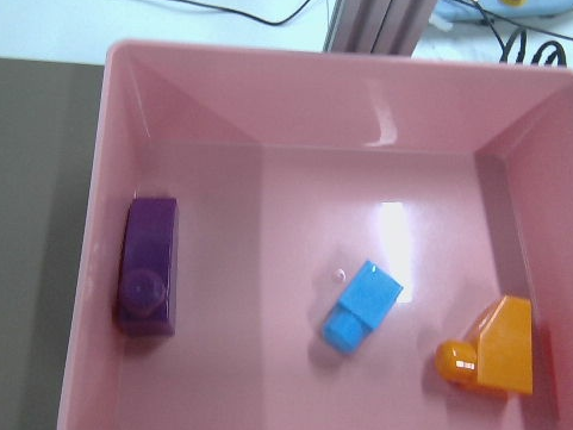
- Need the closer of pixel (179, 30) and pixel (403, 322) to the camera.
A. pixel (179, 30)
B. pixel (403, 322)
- B
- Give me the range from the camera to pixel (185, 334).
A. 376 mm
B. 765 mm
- A
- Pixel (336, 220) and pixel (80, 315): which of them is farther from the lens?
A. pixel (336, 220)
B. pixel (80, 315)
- A
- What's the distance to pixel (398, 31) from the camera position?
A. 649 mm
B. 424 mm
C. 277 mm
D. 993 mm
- B
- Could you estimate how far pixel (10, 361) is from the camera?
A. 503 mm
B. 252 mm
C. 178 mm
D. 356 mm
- D
